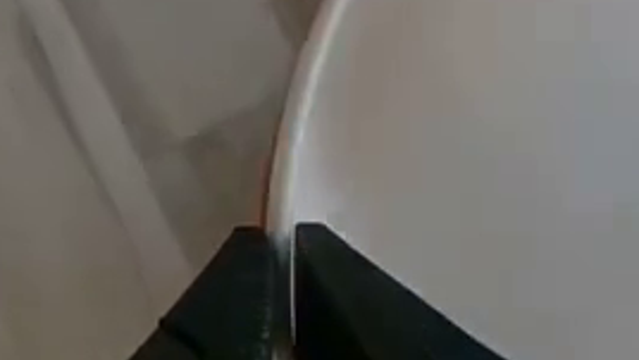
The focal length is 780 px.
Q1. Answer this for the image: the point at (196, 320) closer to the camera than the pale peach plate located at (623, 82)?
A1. Yes.

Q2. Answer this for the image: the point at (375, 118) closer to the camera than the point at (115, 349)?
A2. Yes.

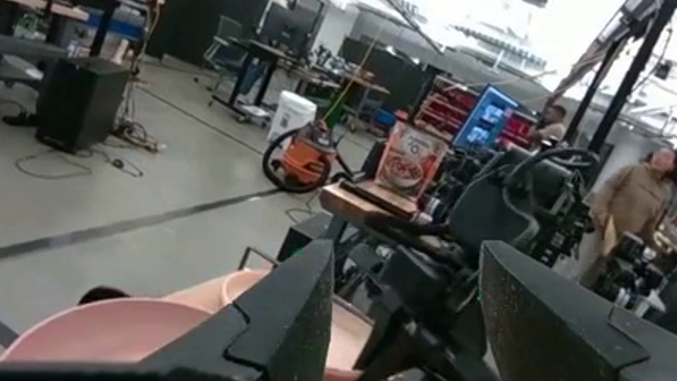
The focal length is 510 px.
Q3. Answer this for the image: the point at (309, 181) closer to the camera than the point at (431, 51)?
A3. Yes.

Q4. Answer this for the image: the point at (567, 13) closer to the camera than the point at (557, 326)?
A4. No.

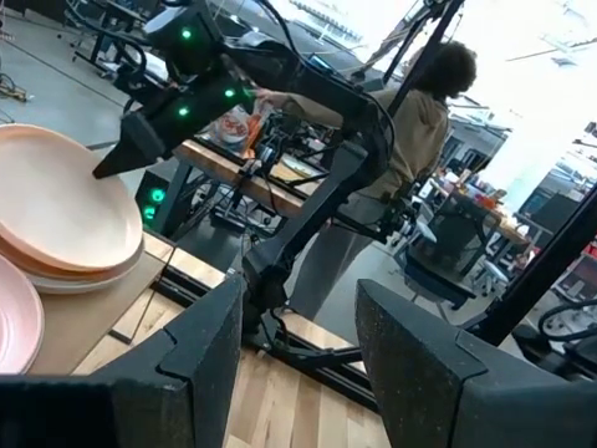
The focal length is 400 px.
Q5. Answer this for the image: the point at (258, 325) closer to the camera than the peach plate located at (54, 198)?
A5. No.

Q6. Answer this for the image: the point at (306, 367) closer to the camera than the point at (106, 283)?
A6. No.

